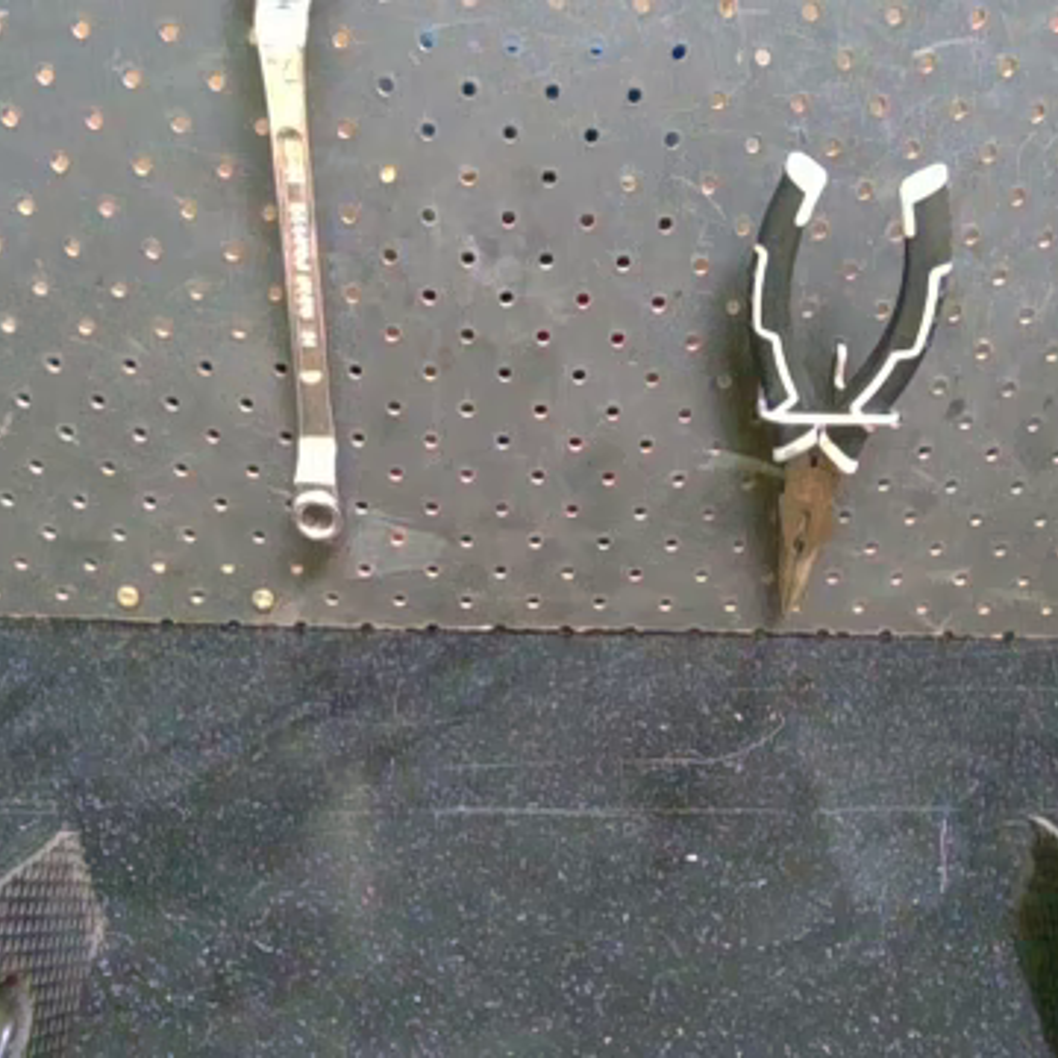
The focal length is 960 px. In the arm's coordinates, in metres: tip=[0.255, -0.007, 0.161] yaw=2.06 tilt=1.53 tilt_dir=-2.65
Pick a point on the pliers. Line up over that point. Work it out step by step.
Pliers: pixel (827, 398)
Going straight down, the gripper lands: below the image
Gap right in the image: about 0.090 m
Gap up in the image: about 0.254 m
Image right, in the arm's axes = (cos(yaw), sin(yaw)) = (cos(2.06), sin(2.06)) = (-0.470, 0.883)
Image up, in the arm's axes = (-sin(yaw), cos(yaw)) = (-0.883, -0.470)
Move = gap right * image right + gap up * image up = 0.090 * (-0.470, 0.883) + 0.254 * (-0.883, -0.470) = (-0.267, -0.040) m
Goal = tip + move = (0.255, -0.007) + (-0.267, -0.040) = (-0.012, -0.047) m
Length of the move = sqrt((-0.267)^2 + (-0.040)^2) = 0.270 m
Already lined up (within 0.02 m)? 0.270 >= 0.02, so no
